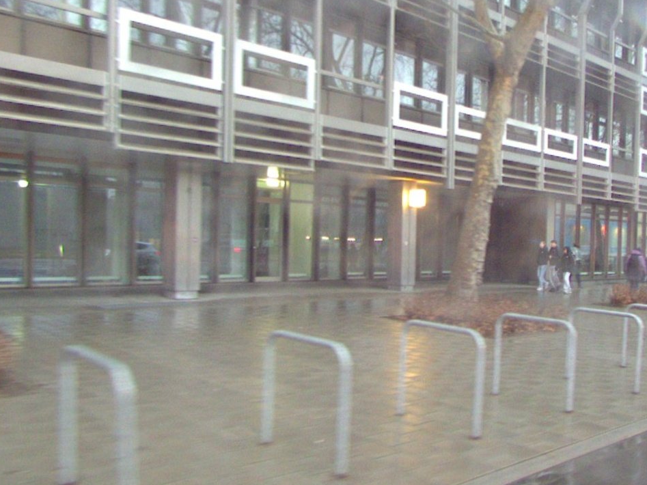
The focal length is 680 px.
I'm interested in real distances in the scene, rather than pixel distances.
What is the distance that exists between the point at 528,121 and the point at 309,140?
364 inches

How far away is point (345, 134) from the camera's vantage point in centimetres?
1638

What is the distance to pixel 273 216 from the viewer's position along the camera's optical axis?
2309 cm

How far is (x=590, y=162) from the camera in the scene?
26.8 meters

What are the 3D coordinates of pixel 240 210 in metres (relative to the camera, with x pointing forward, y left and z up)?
(19.93, 2.44, 0.90)

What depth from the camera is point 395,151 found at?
1787 centimetres

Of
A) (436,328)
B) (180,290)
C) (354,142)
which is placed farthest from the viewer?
(354,142)

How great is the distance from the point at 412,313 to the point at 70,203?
11.5 m

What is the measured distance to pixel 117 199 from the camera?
17631 mm

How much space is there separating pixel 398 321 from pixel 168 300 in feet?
17.0

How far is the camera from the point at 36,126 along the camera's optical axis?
12606 millimetres

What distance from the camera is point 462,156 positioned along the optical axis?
19384 millimetres

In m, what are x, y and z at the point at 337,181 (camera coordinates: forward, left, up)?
(21.84, -0.43, 1.88)

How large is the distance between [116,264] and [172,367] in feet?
35.1

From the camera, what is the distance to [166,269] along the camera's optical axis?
15.3 metres

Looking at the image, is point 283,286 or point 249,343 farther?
point 283,286

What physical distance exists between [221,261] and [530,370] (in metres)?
13.8

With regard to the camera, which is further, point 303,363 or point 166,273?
point 166,273

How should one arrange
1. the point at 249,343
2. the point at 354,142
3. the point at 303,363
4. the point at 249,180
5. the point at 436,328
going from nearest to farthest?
the point at 303,363 → the point at 249,343 → the point at 436,328 → the point at 354,142 → the point at 249,180

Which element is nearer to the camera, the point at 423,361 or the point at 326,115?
the point at 423,361

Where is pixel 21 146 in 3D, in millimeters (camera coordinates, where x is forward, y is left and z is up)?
(15098, 6642, 2034)

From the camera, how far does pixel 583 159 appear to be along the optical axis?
24.0 meters

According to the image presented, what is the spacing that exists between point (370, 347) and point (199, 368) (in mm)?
2827
